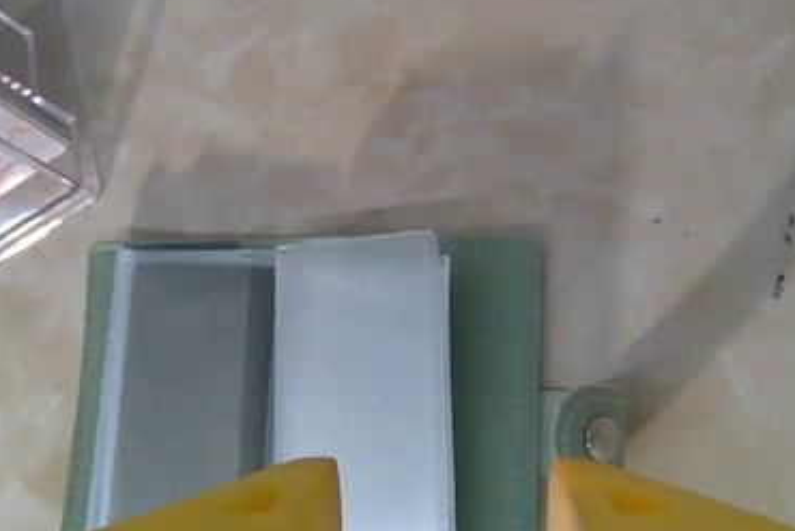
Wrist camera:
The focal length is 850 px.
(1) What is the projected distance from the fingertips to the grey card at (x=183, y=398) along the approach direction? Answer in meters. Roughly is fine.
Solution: 0.13 meters
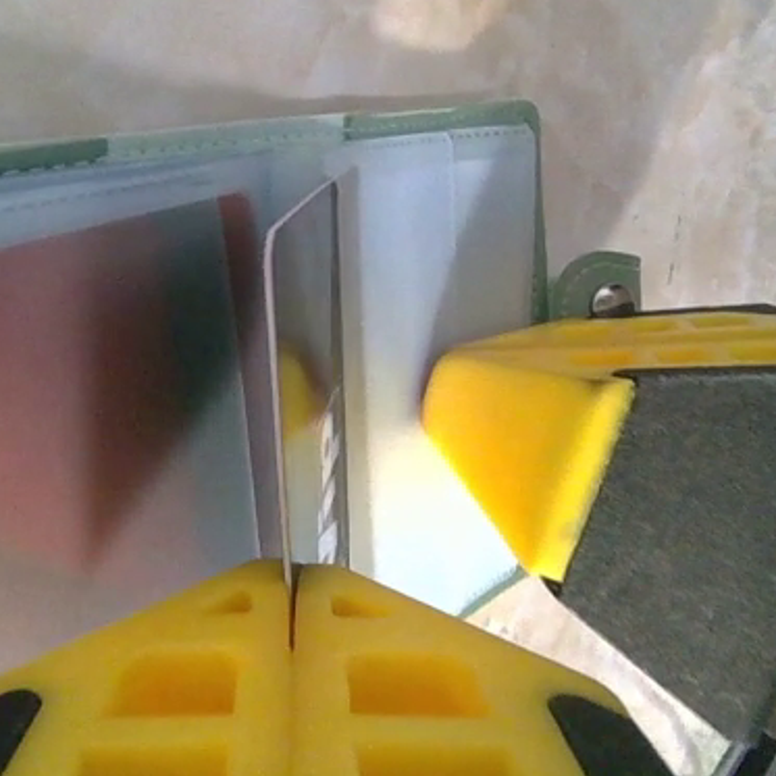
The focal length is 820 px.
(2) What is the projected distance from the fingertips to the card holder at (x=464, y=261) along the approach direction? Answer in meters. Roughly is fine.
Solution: 0.08 meters
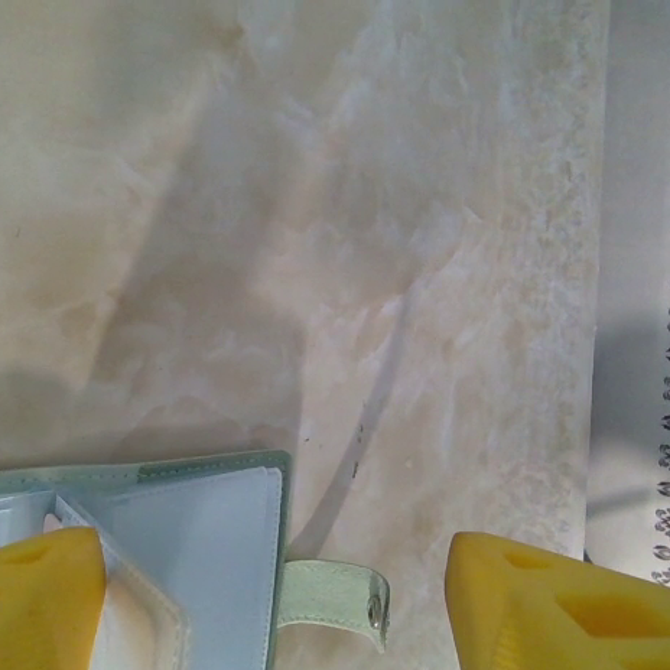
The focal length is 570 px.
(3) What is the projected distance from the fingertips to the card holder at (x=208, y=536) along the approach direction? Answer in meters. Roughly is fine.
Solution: 0.05 meters
